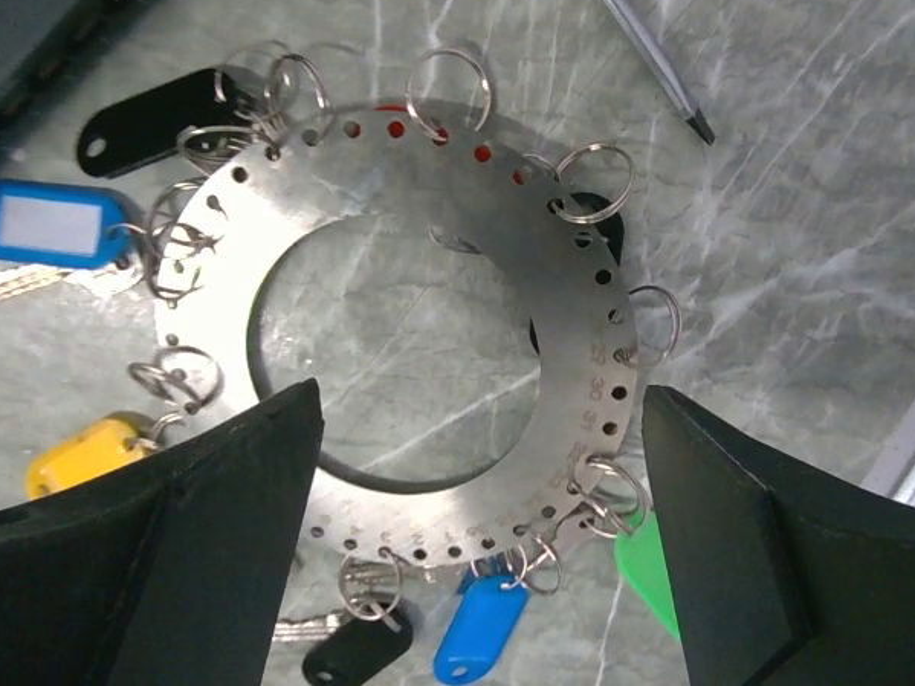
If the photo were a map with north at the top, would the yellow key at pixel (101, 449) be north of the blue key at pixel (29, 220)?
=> no
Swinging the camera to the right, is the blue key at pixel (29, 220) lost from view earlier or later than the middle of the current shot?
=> earlier
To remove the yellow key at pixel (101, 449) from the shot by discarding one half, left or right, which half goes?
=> left
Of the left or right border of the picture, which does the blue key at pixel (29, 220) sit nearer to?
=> left
